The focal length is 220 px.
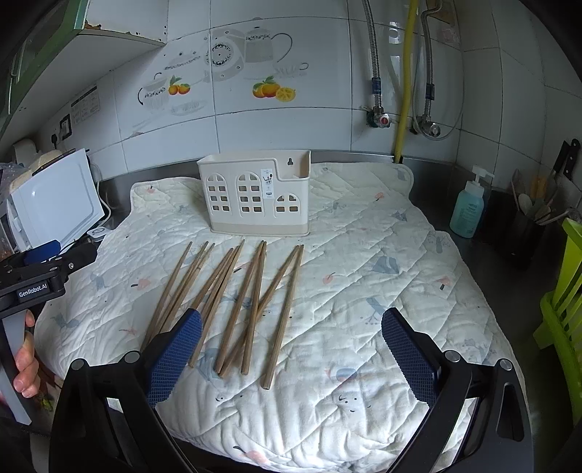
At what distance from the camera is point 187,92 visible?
418 mm

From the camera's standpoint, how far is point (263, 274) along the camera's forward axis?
32.1cm

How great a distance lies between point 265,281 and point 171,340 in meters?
0.235

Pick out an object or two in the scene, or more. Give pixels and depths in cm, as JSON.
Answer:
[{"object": "quilt", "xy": [382, 276], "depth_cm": 30.4}, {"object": "white holder", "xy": [254, 194], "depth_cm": 36.2}]

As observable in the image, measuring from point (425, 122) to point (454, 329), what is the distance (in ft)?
1.498

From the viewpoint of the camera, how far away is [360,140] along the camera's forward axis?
1.601 feet

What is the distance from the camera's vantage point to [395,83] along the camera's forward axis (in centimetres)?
38.8

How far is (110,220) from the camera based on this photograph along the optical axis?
1.803ft

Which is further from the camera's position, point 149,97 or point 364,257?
point 149,97

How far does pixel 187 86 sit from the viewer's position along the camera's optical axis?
0.408m

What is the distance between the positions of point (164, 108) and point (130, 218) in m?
0.317

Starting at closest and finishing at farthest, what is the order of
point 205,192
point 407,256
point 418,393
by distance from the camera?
point 418,393, point 407,256, point 205,192

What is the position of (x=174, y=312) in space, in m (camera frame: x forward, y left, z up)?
(0.263, 0.155, -0.087)

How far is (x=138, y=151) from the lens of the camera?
0.506 meters

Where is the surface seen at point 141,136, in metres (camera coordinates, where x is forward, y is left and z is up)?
(0.479, 0.428, 0.318)

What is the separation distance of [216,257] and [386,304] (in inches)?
10.60

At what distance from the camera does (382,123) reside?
39.5cm

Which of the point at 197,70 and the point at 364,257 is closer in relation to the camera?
the point at 364,257
